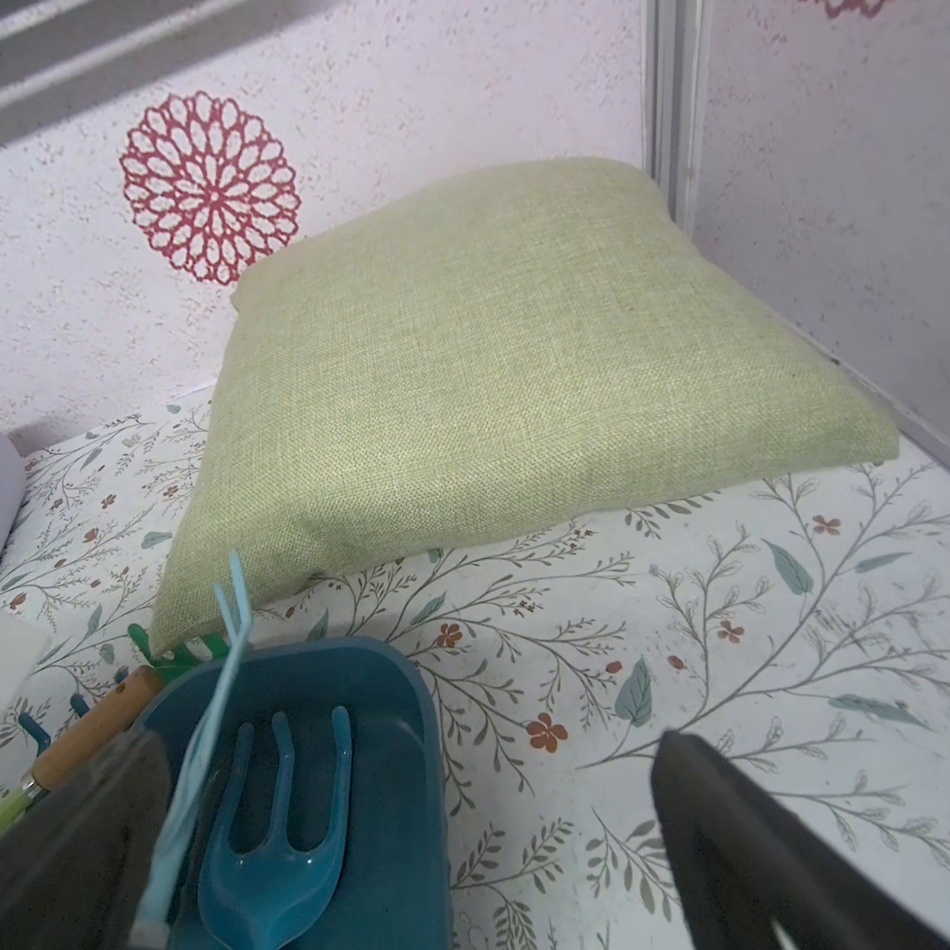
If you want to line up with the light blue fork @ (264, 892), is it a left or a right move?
Left.
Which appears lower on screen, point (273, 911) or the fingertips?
Point (273, 911).
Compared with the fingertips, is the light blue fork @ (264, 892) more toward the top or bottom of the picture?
Bottom.
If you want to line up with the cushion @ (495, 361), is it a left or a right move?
Right.
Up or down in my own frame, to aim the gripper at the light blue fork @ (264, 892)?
Down.
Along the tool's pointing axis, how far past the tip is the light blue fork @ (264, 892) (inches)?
2.9 inches.
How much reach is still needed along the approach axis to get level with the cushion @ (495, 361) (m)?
0.228 metres.
